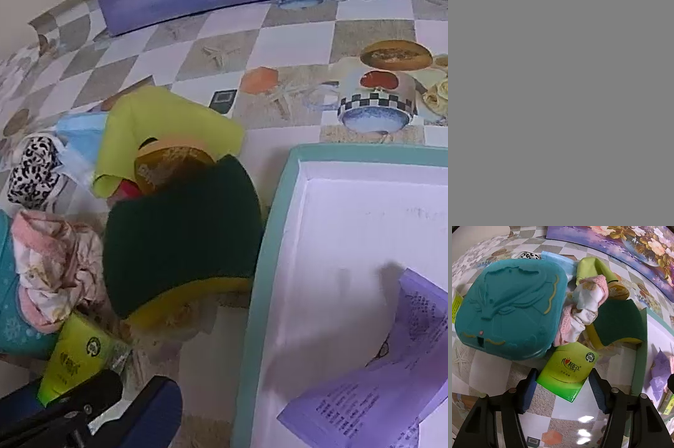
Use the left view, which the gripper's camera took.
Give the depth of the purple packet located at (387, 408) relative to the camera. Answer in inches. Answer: approximately 4.7 inches
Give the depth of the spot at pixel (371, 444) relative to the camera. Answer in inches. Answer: approximately 4.8 inches
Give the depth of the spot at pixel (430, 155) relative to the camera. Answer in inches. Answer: approximately 6.9 inches
